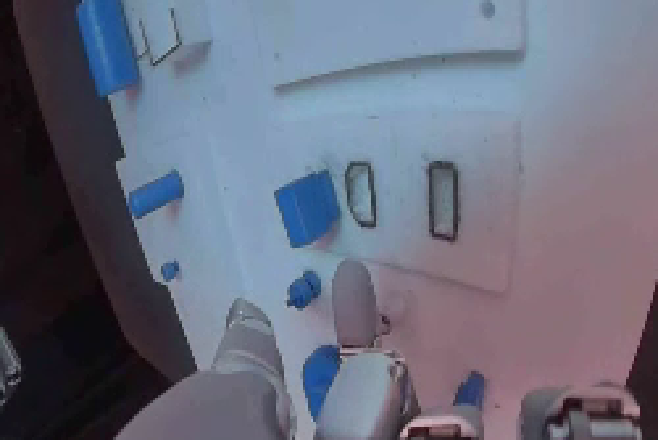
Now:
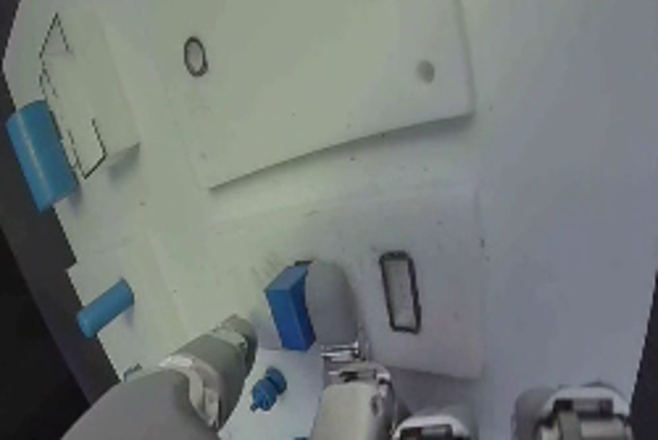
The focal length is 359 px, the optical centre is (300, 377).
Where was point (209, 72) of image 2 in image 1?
out of view
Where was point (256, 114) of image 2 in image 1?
[333, 23]
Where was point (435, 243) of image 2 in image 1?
[479, 160]
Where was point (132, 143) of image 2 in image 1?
[205, 39]
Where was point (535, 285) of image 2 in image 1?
[564, 216]
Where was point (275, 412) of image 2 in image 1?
[307, 313]
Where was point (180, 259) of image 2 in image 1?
[236, 153]
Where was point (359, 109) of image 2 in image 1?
[426, 31]
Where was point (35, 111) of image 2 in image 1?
[106, 1]
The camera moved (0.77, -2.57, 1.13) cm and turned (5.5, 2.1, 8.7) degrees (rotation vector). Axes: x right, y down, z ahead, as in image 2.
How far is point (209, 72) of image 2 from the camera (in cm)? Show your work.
Match in image 1: out of view, so can't triangulate
Depth ≈ 11.1 cm
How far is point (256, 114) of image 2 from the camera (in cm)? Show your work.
Match in image 1: (333, 23)
Lens distortion: too large to triangulate
Depth ≈ 11.1 cm
